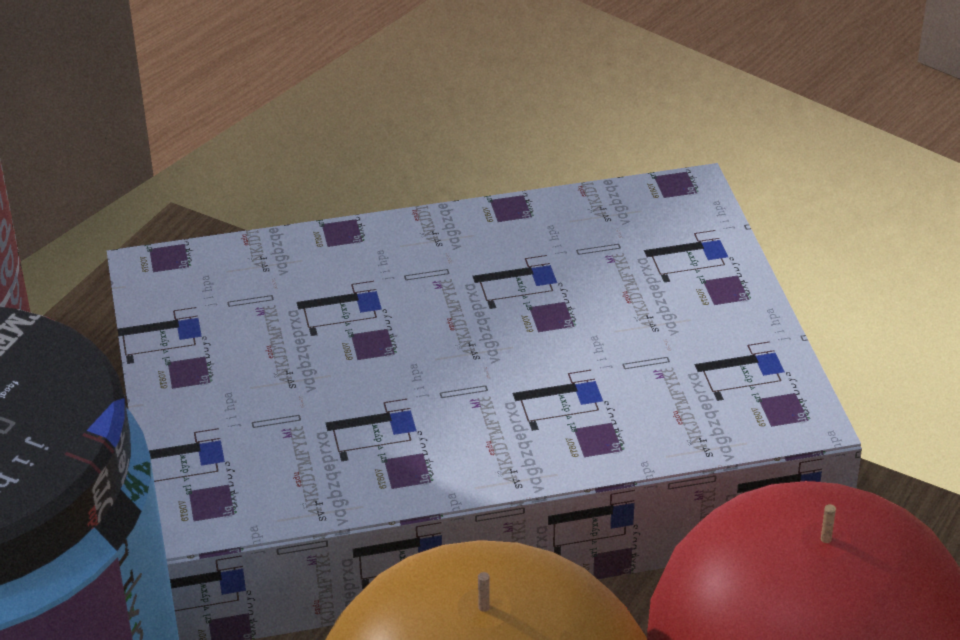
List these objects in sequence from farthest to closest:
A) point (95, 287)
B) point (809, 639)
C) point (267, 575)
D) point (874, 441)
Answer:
1. point (95, 287)
2. point (874, 441)
3. point (267, 575)
4. point (809, 639)

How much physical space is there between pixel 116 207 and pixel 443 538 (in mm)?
214

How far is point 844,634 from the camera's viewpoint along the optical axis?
1.581 feet

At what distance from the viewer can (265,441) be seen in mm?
580

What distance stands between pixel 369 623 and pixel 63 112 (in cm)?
59.8

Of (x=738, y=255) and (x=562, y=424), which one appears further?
(x=738, y=255)

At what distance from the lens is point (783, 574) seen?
1.608 ft

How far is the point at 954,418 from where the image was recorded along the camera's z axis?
0.634 m

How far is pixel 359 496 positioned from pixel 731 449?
101mm

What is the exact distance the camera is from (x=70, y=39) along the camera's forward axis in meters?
1.012

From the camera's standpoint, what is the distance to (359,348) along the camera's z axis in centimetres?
60.8

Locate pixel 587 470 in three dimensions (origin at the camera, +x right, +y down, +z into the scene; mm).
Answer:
(29, 40, 570)

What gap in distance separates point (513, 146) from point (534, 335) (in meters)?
0.145

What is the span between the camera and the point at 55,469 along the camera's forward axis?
428mm

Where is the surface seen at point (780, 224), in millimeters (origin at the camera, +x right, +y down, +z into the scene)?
(99, -32, 706)

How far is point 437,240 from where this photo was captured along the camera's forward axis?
64.5 cm

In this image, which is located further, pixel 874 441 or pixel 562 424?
pixel 874 441

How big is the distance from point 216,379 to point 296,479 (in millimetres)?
47

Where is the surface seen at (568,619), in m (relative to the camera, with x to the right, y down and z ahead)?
(0.020, 0.067, 0.478)

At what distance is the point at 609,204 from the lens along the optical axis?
2.157 ft

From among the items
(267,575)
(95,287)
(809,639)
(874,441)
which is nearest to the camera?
(809,639)

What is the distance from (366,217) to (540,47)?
0.161 m

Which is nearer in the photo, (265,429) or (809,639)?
(809,639)
